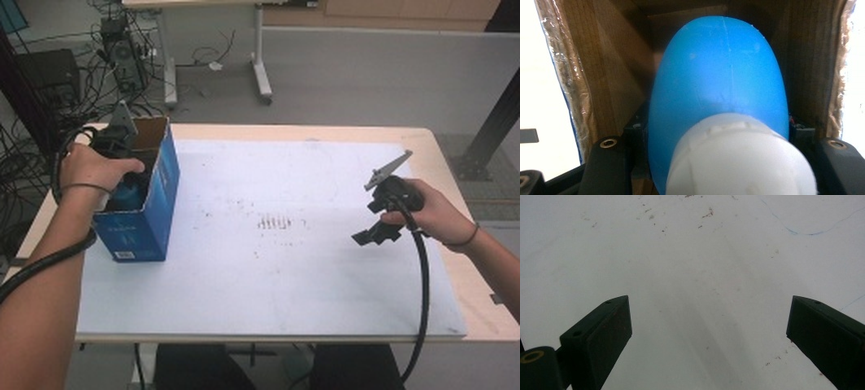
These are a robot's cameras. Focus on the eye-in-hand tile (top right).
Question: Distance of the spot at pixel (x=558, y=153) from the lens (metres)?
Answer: 0.252 metres.

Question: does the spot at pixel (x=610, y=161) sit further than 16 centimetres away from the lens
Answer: No.

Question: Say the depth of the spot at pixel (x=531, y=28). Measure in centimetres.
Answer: 21.6 centimetres.

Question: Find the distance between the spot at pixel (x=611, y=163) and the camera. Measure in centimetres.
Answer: 6.4 centimetres.

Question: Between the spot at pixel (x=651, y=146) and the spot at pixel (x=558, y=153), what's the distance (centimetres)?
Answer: 25.1 centimetres.

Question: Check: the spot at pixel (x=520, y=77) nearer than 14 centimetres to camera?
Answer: No.

